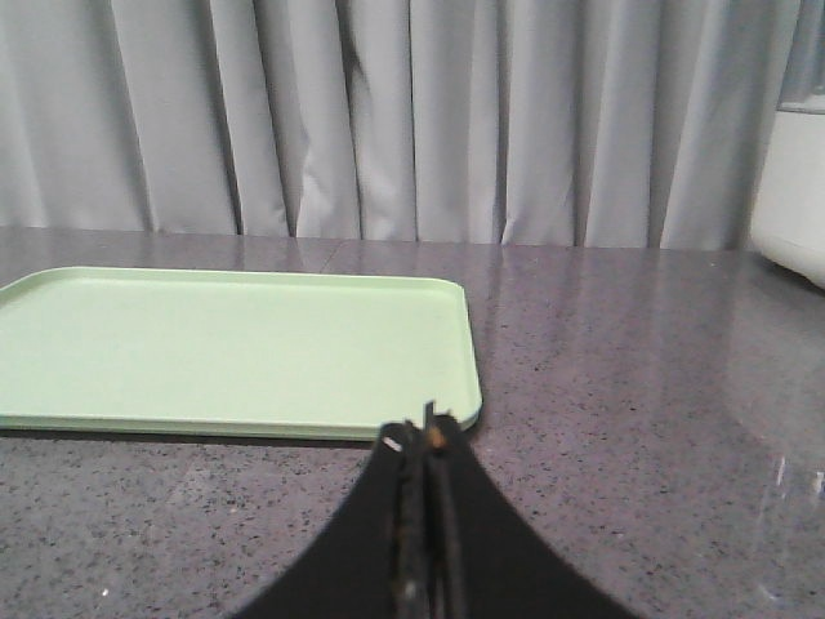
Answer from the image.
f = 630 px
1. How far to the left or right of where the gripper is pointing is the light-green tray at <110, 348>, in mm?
Roughly 205mm left for the light-green tray at <110, 348>.
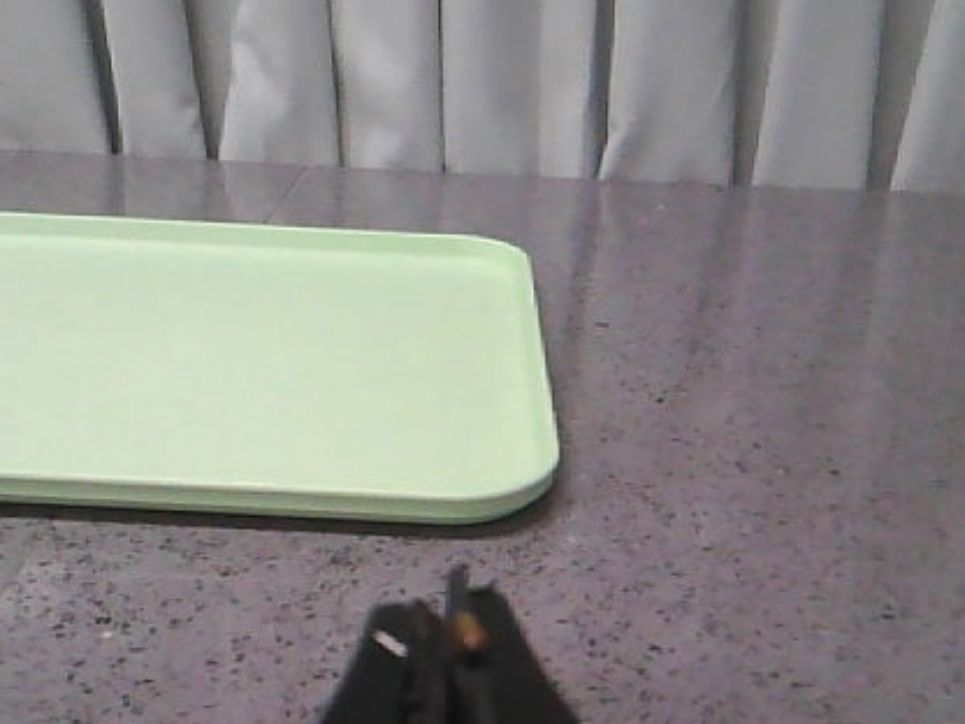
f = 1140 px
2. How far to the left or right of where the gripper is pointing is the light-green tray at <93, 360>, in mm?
Roughly 125mm left for the light-green tray at <93, 360>.
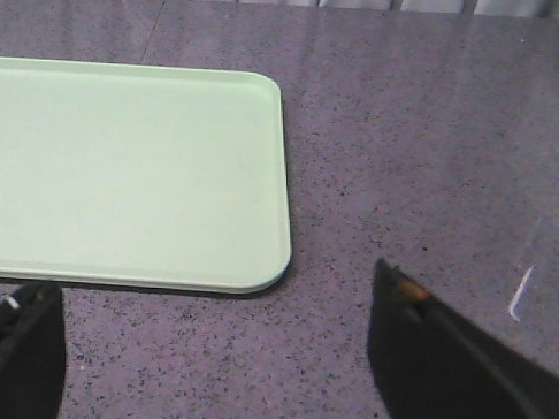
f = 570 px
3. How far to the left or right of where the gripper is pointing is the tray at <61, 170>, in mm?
Roughly 111mm left for the tray at <61, 170>.
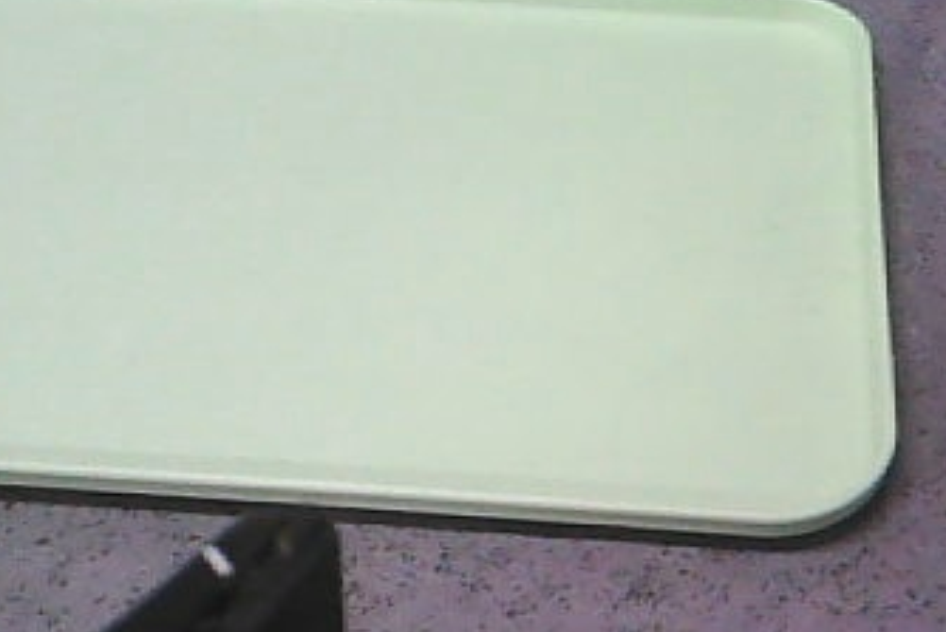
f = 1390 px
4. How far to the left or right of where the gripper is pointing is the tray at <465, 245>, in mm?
Roughly 70mm left for the tray at <465, 245>.
